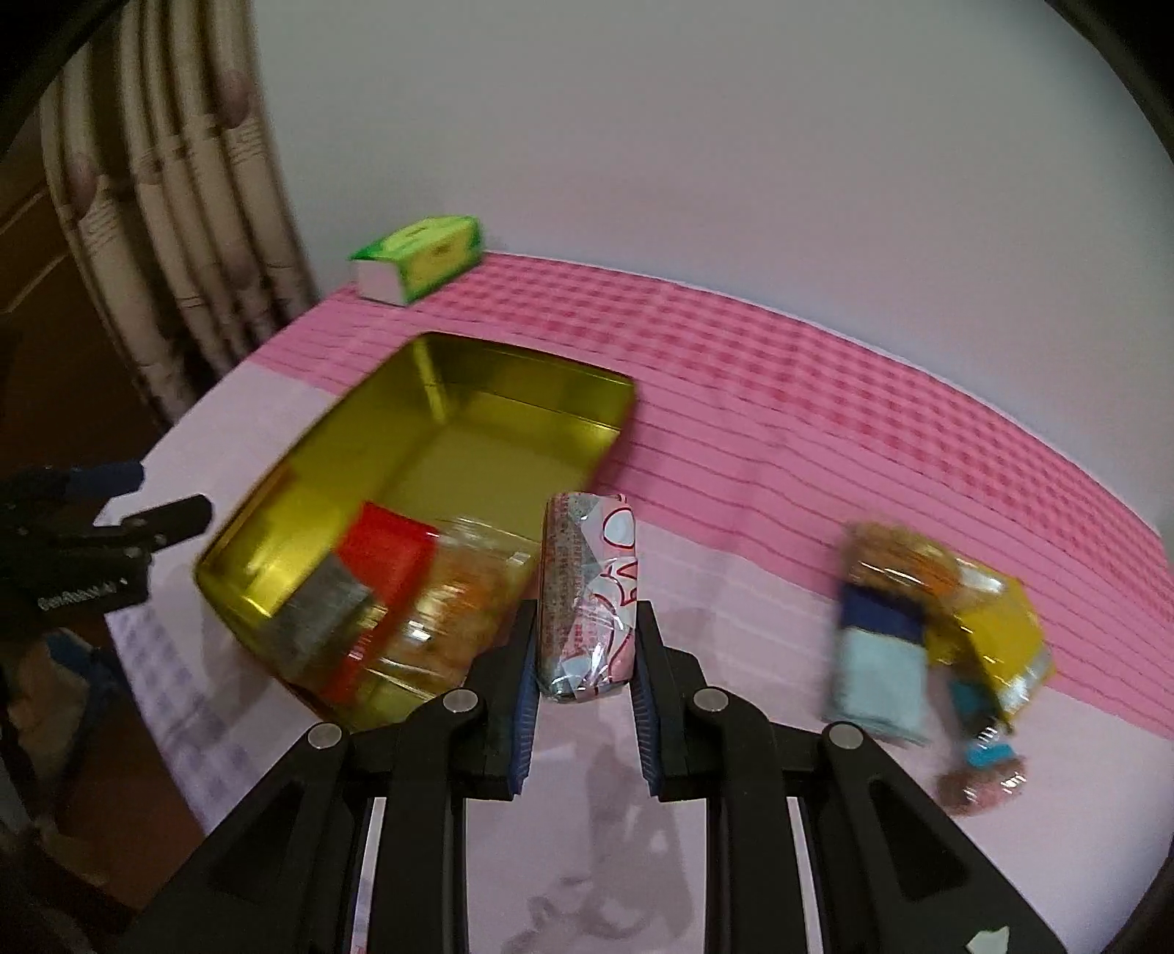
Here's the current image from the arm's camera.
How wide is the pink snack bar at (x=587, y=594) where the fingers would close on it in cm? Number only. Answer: 2.2
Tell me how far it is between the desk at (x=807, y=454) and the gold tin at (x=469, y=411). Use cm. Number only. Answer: 23.5
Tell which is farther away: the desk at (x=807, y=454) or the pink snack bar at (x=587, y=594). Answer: desk
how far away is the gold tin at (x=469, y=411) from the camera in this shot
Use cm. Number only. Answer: 30.8
